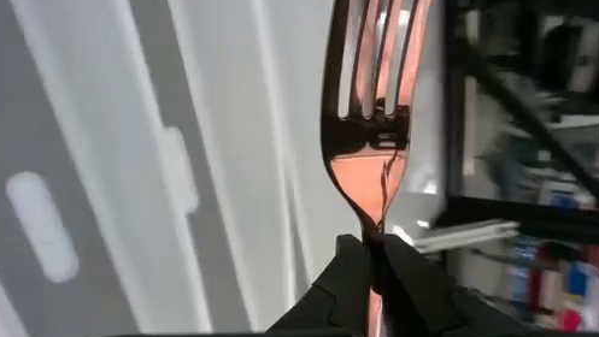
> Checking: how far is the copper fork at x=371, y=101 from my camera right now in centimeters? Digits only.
9.9
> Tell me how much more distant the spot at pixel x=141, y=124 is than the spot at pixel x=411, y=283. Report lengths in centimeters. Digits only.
10.4
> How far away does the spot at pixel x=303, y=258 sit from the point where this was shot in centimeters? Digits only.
28.2
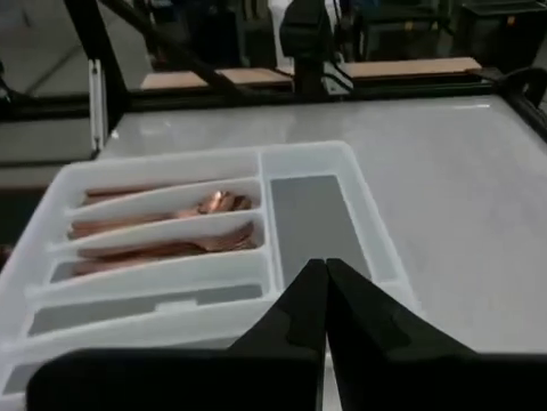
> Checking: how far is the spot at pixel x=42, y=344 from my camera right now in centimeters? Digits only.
34.8
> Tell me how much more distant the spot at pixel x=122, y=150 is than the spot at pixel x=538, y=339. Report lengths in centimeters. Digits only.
28.9
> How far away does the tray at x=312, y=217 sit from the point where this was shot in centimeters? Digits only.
46.8
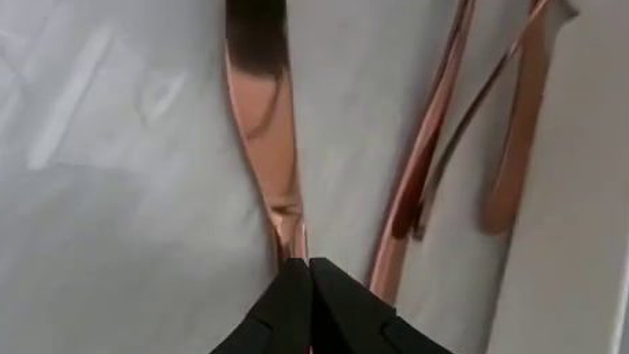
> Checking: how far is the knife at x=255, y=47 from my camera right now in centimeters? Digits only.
12.6
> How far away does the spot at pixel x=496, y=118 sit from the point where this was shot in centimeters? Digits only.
17.9
